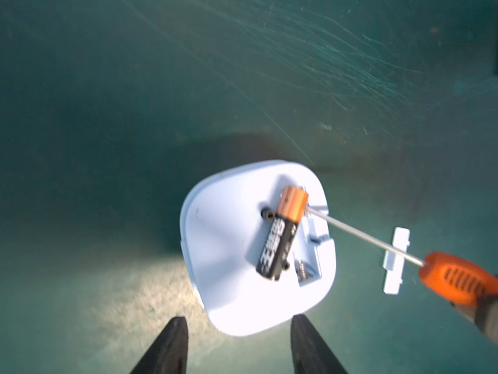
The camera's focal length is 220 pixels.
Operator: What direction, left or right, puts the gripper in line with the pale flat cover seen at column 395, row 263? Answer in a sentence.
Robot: The lateral correction needed for the pale flat cover seen at column 395, row 263 is to the right.
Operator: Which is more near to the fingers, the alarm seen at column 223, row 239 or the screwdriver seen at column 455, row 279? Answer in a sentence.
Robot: Weighing the alarm seen at column 223, row 239 against the screwdriver seen at column 455, row 279, the one closer to the hand is the alarm.
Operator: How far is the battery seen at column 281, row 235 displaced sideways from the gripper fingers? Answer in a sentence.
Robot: In the left-right direction, the battery seen at column 281, row 235 is displaced from the claw by 22 mm right.
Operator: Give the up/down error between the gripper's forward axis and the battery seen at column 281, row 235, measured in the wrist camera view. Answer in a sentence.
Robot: According to the wrist camera, the battery seen at column 281, row 235 sits relative to the claw's center line at 15 mm up.
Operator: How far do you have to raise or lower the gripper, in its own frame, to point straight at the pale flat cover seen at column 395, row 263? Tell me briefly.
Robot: You'd move 58 mm down.
